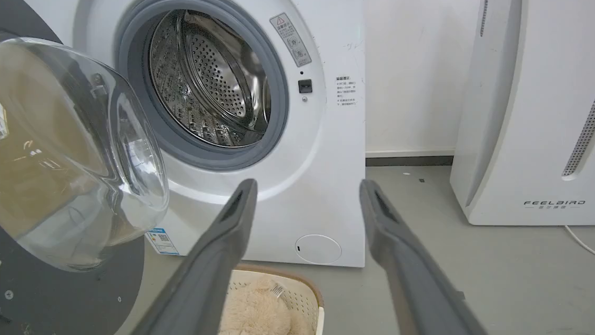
Estimate the camera's range to the spot at column 572, row 104.
Answer: About 48.6 centimetres
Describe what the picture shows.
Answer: Two gripper fingers point toward an open white front-loading washing machine, with a basket holding a fluffy beige item below and another white appliance to the right on a grey floor.
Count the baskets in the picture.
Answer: One basket.
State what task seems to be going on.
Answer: A gripper seems to be moving laundry between the basket and the open washing machine.
